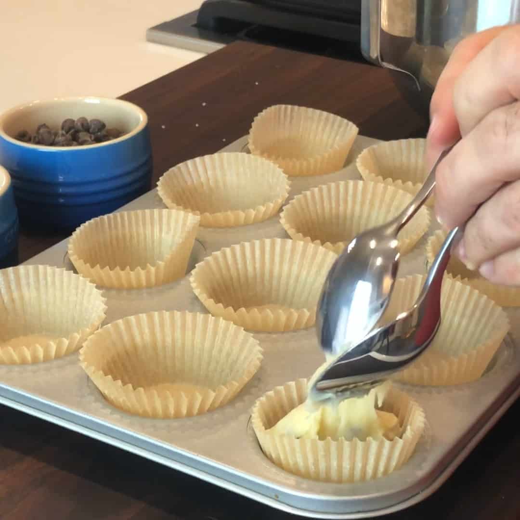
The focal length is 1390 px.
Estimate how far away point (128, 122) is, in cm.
70.7
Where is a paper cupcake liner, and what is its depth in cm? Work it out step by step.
Location: (170, 362)
Edges: (81, 364), (260, 361)
Apparent size = sqrt((260 - 81)^2 + (364 - 361)^2) = 179 px
Real size: about 7.6 cm
Distance = focal length * real size / apparent size = 1390 * 7.6 / 179 = 59.0 cm
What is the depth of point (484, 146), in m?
0.469
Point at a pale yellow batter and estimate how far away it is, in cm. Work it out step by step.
Location: (340, 417)
Edges: (270, 429), (395, 415)
Apparent size = sqrt((395 - 270)^2 + (429 - 415)^2) = 126 px
Real size: about 4.7 cm
Distance = focal length * real size / apparent size = 1390 * 4.7 / 126 = 51.8 cm
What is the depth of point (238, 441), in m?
0.520
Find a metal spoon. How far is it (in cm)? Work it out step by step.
Location: (364, 279)
Edges: (322, 348), (450, 147)
Apparent size = sqrt((450 - 322)^2 + (348 - 147)^2) = 238 px
Real size: about 8.9 cm
Distance = focal length * real size / apparent size = 1390 * 8.9 / 238 = 52.0 cm
